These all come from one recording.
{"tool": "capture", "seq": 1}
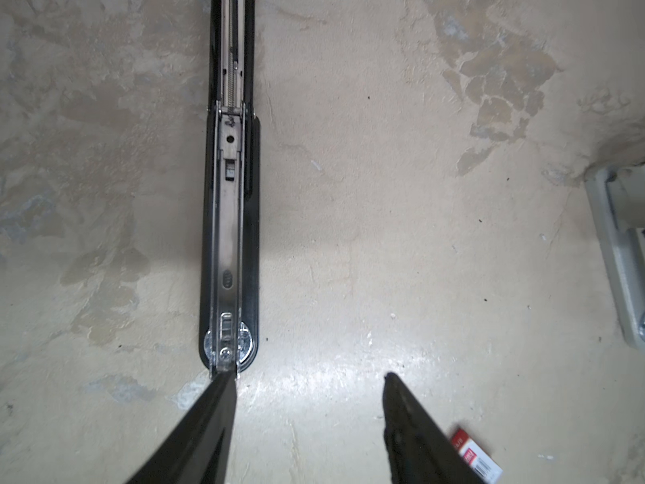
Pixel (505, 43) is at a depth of 209 mm.
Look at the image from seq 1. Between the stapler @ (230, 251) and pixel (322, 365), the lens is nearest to the stapler @ (230, 251).
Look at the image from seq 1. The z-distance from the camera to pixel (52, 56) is 143 mm.
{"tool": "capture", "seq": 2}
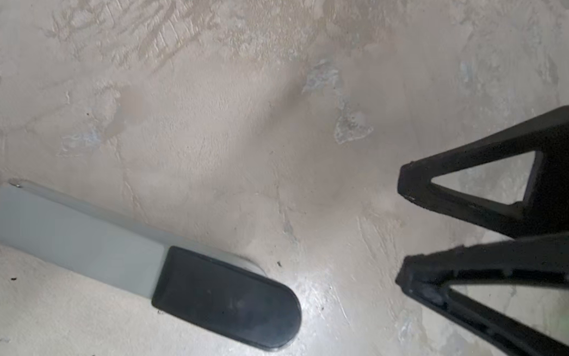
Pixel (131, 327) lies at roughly 189 mm from the camera.
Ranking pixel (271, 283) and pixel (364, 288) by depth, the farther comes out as pixel (364, 288).
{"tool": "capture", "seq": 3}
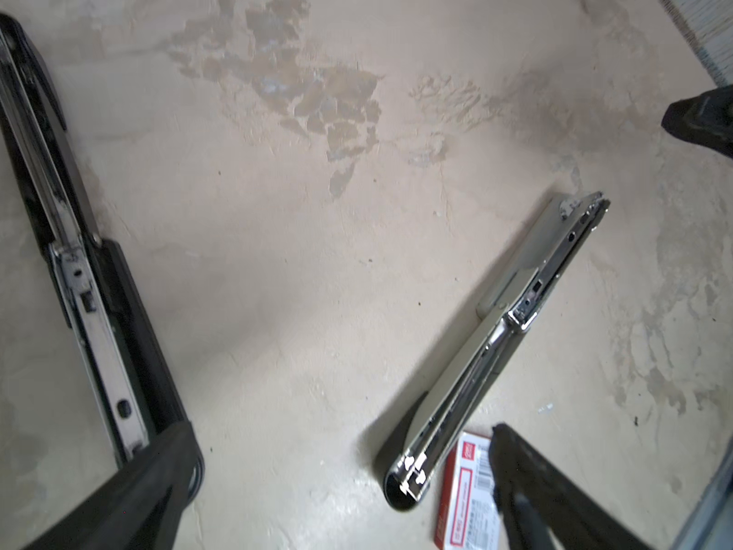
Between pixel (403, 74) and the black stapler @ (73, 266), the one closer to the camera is the black stapler @ (73, 266).
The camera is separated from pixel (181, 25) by 218 mm.
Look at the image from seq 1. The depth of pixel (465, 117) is 205 mm.
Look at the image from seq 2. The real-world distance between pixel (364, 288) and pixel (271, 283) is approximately 116 mm.
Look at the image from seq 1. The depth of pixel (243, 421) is 179 mm.
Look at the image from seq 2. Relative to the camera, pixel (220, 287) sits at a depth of 151 mm.
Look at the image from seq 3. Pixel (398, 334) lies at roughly 232 mm from the camera.
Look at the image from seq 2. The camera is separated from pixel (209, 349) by 207 mm.
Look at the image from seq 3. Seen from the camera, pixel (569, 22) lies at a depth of 369 mm.
